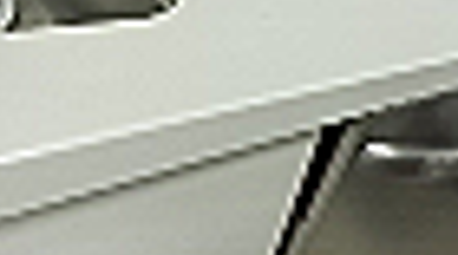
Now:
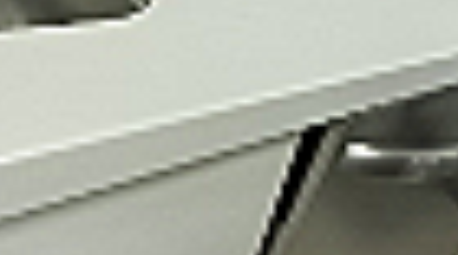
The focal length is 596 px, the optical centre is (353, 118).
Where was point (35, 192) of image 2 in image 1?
[66, 183]
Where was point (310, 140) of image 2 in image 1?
[330, 138]
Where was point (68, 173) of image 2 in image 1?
[97, 165]
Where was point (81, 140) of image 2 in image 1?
[110, 134]
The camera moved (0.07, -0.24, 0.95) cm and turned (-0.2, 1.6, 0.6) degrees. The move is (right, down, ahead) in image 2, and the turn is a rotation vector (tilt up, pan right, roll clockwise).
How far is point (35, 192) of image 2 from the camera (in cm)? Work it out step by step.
In image 1: (66, 183)
Lens distortion: small
With the camera's turn undone = (66, 183) rotated by (0.2, -1.6, -0.6) degrees = (46, 185)
Disparity in x = 46 − 35 = 11 px
Pixels from centre = 46 − 353 = -307 px
Depth = (focal length × move right − pixels from centre × move ahead) / disparity = (596 × 0.07 − (-307) × 0.95) / 11 = (41.72 − (-291.65)) / 11 = 333.37 / 11 = 30.3 cm
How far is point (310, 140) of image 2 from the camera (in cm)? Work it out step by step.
In image 1: (330, 138)
Lens distortion: small
With the camera's turn undone = (330, 138) rotated by (0.2, -1.6, -0.6) degrees = (314, 136)
Disparity in x = 314 − 310 = 4 px, too small to triangulate
Depth by eye ≈ 50.1 cm
